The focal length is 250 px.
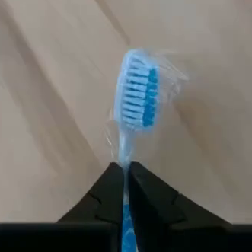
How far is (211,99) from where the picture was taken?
0.378 ft

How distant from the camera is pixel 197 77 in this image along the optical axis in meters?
0.116

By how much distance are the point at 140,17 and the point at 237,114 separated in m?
0.063

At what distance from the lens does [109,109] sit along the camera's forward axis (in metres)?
0.125

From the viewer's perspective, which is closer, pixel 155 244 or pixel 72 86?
pixel 155 244

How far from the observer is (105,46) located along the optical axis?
0.123 metres

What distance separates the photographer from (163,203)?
69 millimetres

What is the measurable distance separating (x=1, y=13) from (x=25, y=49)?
2.7 centimetres

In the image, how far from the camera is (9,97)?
0.137 m

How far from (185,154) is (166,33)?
0.187ft

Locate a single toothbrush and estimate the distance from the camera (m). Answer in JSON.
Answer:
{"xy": [137, 91], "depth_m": 0.106}

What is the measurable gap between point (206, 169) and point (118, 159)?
0.042m

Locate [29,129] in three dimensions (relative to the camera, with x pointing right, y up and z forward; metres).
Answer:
(-0.056, -0.002, 0.136)

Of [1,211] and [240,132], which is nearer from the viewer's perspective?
[240,132]

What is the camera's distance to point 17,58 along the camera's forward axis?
13.4 centimetres

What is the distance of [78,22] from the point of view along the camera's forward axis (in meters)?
0.125

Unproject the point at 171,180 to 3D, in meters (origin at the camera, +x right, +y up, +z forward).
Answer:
(0.022, -0.027, 0.122)

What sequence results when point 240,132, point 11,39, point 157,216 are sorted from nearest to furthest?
point 157,216
point 240,132
point 11,39
